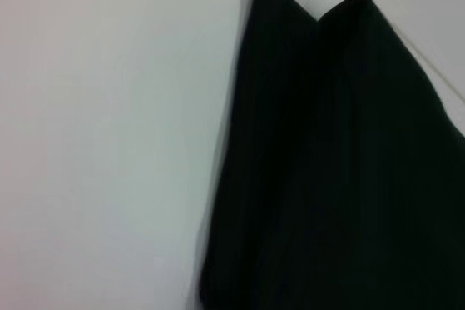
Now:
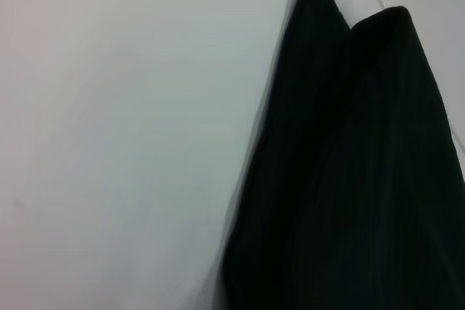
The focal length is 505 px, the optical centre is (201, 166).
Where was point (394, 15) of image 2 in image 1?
[357, 3]
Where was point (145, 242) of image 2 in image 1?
[108, 290]
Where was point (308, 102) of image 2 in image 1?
[275, 110]
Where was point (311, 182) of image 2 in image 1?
[281, 195]
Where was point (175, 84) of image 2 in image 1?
[123, 126]
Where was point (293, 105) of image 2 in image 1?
[258, 117]
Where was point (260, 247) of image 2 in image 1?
[235, 269]
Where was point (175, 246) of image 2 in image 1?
[141, 286]
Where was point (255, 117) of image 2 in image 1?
[218, 138]
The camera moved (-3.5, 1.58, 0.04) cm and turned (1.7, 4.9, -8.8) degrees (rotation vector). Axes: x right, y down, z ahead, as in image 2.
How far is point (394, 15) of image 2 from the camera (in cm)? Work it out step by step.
Same point in image 1: (357, 3)
Lens distortion: small
Without the rotation = (357, 3) rotated by (-1.7, -4.9, 8.8) degrees = (331, 45)
Shift in x = 331 - 394 = -63 px
Pixels from centre = 331 - 201 = 130 px
Depth = (focal length · move right - pixels from centre · move ahead) / shift = (505 · (-3.5) - 130 · 0.04) / (-63) = (-1767.5 - 5.2) / (-63) = -1772.7 / (-63) = 28.1 cm
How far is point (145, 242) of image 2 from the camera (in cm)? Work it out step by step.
Same point in image 1: (108, 290)
Lens distortion: small
Without the rotation = (108, 290) rotated by (-1.7, -4.9, 8.8) degrees = (42, 289)
Shift in x = 42 - 145 = -103 px
Pixels from centre = 42 - 201 = -159 px
Depth = (focal length · move right - pixels from centre · move ahead) / shift = (505 · (-3.5) - (-159) · 0.04) / (-103) = (-1767.5 - (-6.36)) / (-103) = -1761.14 / (-103) = 17.1 cm
